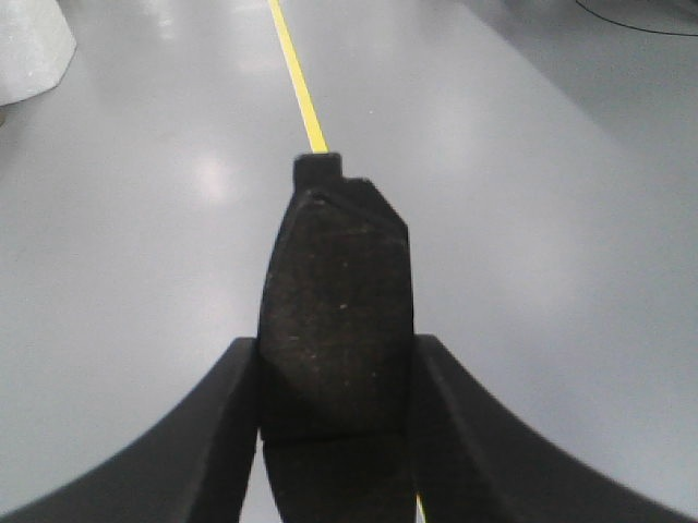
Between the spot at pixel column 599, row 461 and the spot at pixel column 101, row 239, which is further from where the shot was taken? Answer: spot at pixel column 101, row 239
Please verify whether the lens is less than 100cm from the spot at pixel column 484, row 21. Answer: no
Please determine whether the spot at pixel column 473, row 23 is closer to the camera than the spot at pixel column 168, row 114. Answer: no
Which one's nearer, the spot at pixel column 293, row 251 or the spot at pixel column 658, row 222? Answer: spot at pixel column 293, row 251
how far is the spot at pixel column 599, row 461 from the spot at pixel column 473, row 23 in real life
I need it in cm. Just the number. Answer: 222
